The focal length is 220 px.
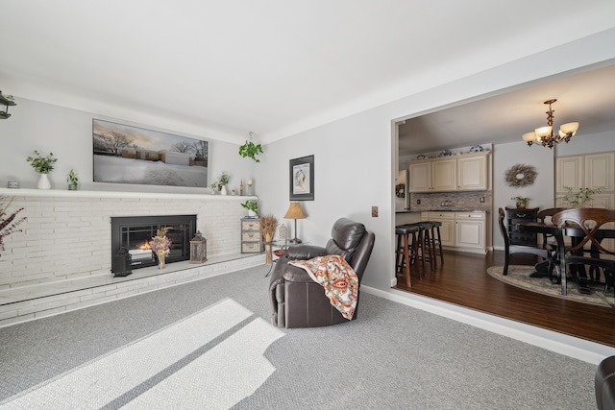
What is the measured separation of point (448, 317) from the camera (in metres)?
2.31

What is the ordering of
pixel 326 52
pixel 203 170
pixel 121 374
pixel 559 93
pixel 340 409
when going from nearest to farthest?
pixel 340 409
pixel 121 374
pixel 326 52
pixel 559 93
pixel 203 170

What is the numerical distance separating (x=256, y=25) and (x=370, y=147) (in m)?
1.89

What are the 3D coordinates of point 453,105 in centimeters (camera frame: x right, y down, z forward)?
(158, -109, 240)

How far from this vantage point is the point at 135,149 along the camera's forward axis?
11.1ft

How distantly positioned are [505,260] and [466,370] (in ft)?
8.47

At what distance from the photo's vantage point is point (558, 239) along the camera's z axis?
2545mm

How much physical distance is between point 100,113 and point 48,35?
145cm

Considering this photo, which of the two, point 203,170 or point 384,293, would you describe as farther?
point 203,170

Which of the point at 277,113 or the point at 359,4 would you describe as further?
the point at 277,113

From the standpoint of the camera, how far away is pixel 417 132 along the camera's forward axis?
4.31 m

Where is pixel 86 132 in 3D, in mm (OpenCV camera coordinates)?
(-3074, -1014, 3064)

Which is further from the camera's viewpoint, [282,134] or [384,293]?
[282,134]

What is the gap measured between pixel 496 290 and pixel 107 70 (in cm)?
524

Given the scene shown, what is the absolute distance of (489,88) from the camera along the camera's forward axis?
2119 millimetres

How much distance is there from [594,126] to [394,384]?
5971mm

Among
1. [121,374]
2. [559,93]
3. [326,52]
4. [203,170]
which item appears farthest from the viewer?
[203,170]

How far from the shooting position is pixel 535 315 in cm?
213

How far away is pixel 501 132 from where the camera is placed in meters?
4.40

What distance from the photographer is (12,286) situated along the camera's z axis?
2.58 m

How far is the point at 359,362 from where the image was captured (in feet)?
5.42

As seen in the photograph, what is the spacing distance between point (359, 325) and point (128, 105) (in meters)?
4.25

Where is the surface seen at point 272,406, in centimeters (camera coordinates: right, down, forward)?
(-20, 118, 129)
